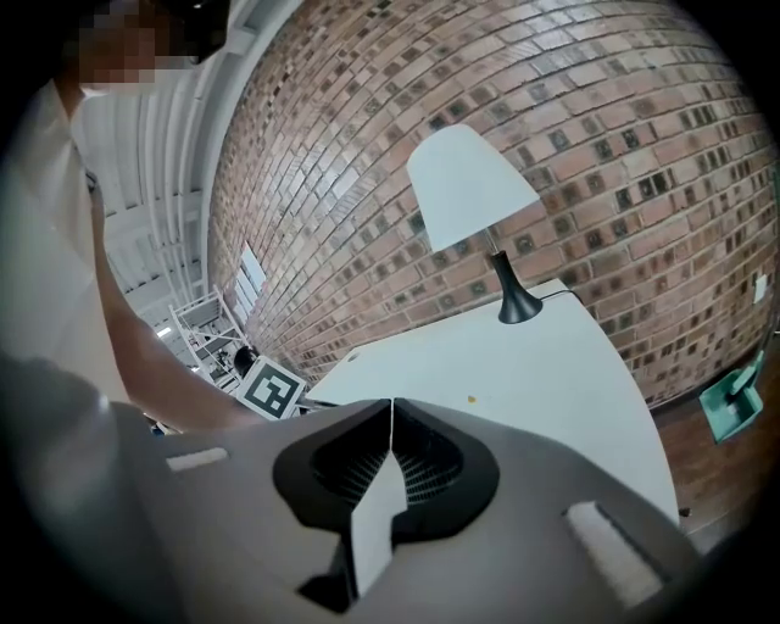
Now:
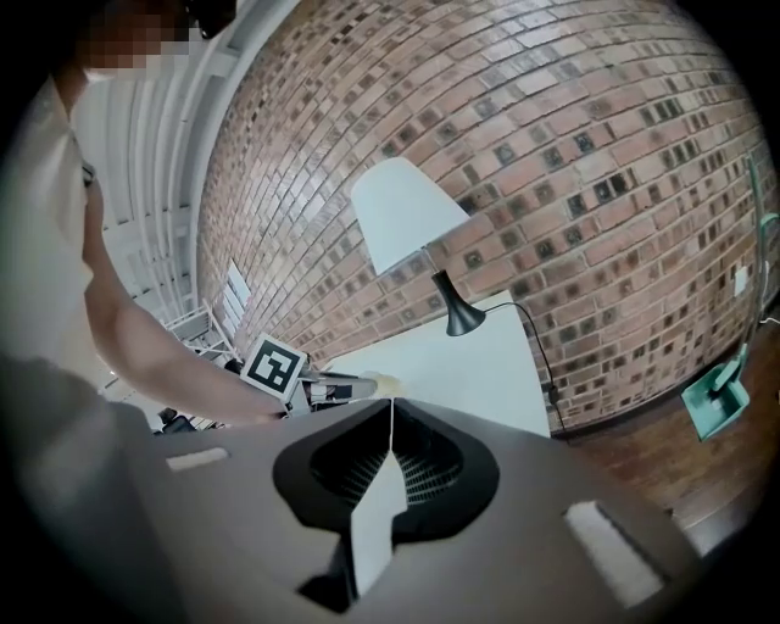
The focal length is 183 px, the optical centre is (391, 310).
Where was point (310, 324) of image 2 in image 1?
[331, 310]
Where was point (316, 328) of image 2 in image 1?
[338, 315]
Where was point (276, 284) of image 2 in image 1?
[295, 267]
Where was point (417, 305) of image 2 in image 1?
[458, 291]
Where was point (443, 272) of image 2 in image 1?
[503, 253]
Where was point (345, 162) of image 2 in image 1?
[385, 134]
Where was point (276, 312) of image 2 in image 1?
[293, 297]
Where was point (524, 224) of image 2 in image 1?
[576, 212]
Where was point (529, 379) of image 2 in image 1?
[614, 363]
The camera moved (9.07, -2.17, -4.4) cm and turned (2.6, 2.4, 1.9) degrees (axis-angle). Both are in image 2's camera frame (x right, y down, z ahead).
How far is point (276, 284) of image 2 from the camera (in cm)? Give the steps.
Same point in image 1: (295, 267)
Lens distortion: too large to triangulate
Depth by eye ≈ 85.5 cm
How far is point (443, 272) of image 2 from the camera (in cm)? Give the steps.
Same point in image 1: (503, 253)
Lens distortion: too large to triangulate
Depth by eye ≈ 37.2 cm
